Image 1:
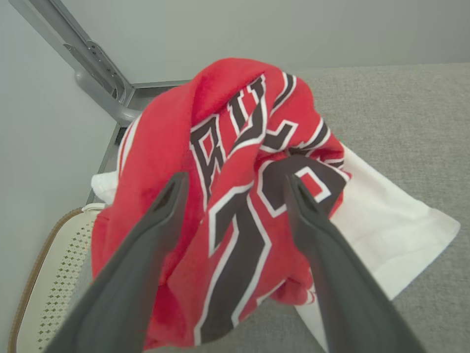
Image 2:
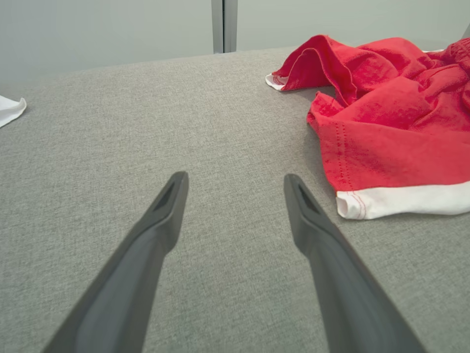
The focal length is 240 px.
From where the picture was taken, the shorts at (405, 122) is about 224 mm away.
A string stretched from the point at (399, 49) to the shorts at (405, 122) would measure 115 mm.
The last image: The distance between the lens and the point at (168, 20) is 630 mm.
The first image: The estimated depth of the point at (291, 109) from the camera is 127 mm.
